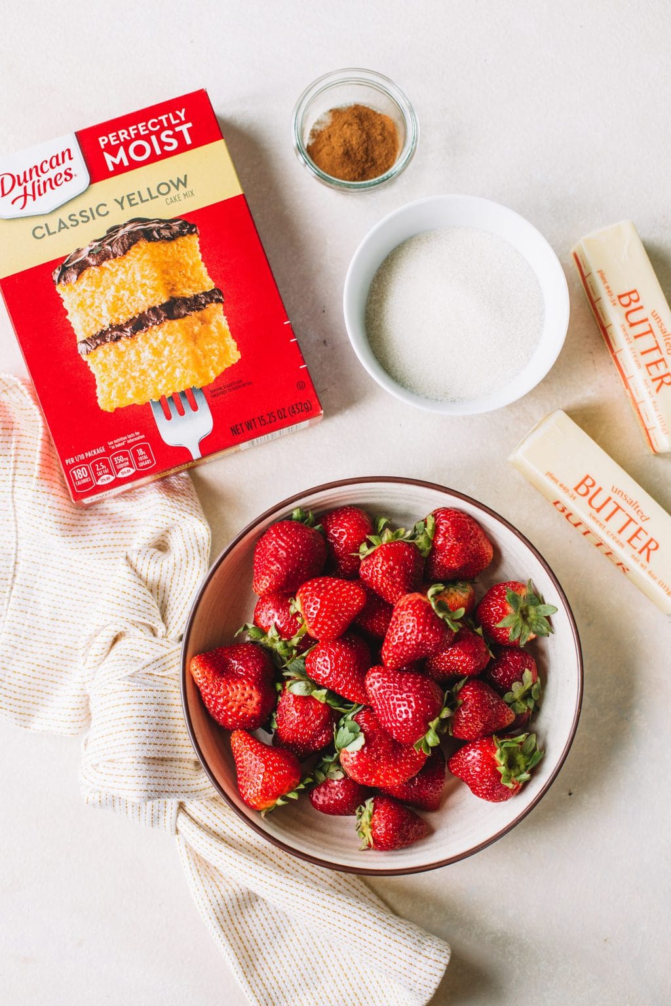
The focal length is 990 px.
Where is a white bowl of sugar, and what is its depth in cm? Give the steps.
Position in the image: (456, 304)
Endpoints: (353, 260), (558, 350)
Size in the image = sqrt((558 - 353)**2 + (350 - 260)**2) = 224 px
Actual size ~ 12.4 cm
Distance = focal length * actual size / size in the image = 990 * 12.4 / 224 = 54.8 cm
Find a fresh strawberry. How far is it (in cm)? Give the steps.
Position in the image: (496, 765)
Endpoints: (453, 775), (542, 754)
Size in the image = sqrt((542 - 453)**2 + (775 - 754)**2) = 91 px
Actual size ~ 4.7 cm
Distance = focal length * actual size / size in the image = 990 * 4.7 / 91 = 51.1 cm
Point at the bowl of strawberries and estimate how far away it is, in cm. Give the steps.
Position in the image: (381, 676)
Endpoints: (185, 631), (575, 722)
Size in the image = sqrt((575 - 185)**2 + (722 - 631)**2) = 400 px
Actual size ~ 20.9 cm
Distance = focal length * actual size / size in the image = 990 * 20.9 / 400 = 51.7 cm
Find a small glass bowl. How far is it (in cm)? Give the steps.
Position in the image: (354, 95)
Endpoints: (296, 105), (419, 136)
Size in the image = sqrt((419 - 296)**2 + (136 - 105)**2) = 127 px
Actual size ~ 7.3 cm
Distance = focal length * actual size / size in the image = 990 * 7.3 / 127 = 56.9 cm
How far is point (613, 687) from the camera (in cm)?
58.2
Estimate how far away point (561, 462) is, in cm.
54.8
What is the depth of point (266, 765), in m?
0.505
